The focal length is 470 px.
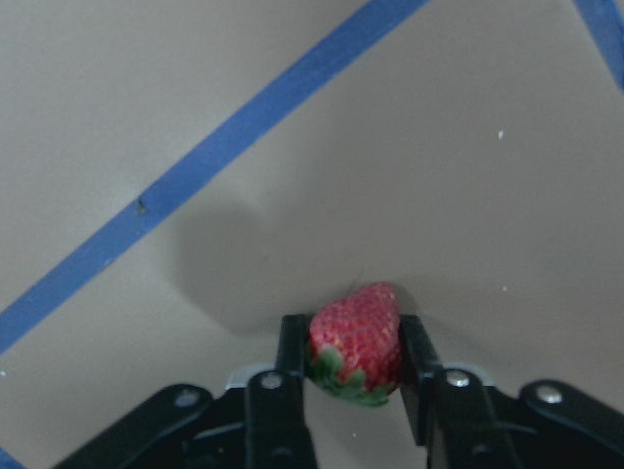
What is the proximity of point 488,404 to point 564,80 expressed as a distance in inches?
3.74

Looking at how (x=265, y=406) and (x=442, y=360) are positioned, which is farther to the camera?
(x=442, y=360)

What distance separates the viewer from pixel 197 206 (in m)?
0.140

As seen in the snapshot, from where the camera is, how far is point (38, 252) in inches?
5.58

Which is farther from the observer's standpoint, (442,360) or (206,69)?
(442,360)

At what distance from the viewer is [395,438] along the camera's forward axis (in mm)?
170

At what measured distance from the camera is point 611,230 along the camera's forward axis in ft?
0.495

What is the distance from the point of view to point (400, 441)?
0.559 ft

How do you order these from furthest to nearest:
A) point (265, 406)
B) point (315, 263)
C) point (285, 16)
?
1. point (315, 263)
2. point (285, 16)
3. point (265, 406)

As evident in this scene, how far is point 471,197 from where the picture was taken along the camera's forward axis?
5.69 inches

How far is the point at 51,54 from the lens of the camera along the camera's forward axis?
0.126m

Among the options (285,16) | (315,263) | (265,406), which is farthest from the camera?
(315,263)

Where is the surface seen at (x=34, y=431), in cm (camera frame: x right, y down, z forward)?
(-9.3, 6.6, 16.0)

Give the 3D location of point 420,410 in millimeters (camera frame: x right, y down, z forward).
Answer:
(27, 44, 120)

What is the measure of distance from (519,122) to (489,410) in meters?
0.084

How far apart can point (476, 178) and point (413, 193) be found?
0.065 feet

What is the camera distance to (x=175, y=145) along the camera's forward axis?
0.135 m

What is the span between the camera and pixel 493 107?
137 millimetres

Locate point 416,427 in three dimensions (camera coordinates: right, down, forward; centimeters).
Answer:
(2.7, 5.1, 12.4)

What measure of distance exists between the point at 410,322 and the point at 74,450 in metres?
0.122

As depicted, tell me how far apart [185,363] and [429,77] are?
0.382ft

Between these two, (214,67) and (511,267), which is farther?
(511,267)
